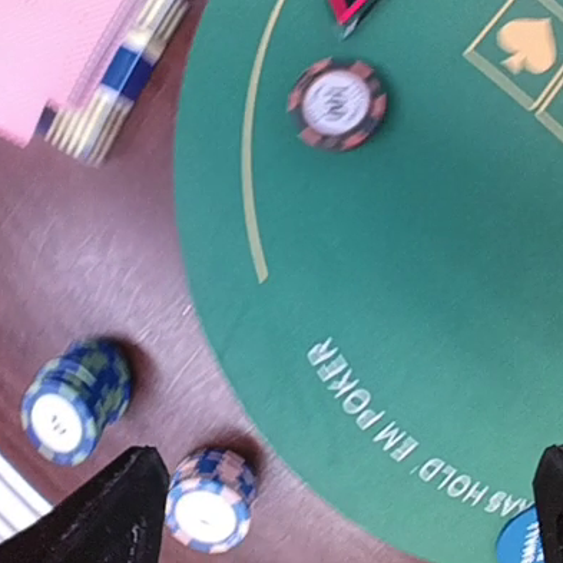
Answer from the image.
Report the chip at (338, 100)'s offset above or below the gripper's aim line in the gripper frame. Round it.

5 cm up

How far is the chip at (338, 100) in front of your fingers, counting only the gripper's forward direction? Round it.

about 14 cm

